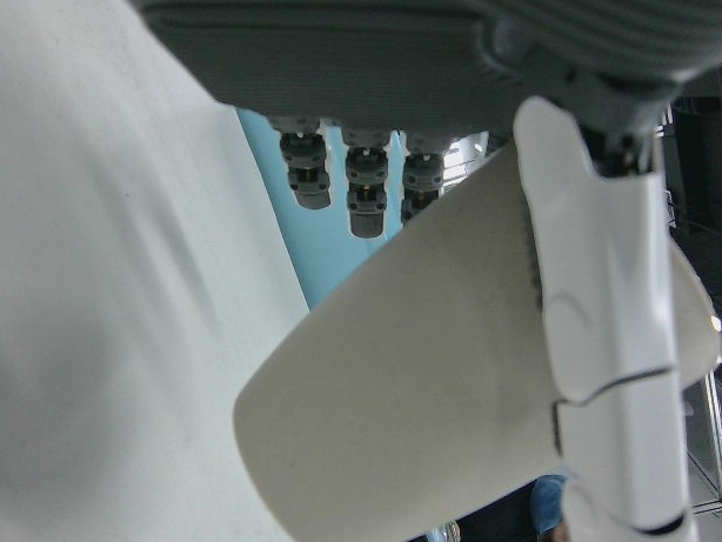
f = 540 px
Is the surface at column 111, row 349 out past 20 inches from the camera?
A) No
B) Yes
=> A)
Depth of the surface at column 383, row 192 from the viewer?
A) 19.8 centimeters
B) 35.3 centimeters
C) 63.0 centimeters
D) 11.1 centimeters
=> A)
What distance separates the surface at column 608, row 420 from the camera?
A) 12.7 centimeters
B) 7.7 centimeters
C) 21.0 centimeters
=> B)
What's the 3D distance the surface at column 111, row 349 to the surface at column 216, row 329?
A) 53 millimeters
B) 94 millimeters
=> B)
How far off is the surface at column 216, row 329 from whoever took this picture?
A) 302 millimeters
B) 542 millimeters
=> A)
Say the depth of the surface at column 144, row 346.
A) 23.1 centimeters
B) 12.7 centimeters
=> A)
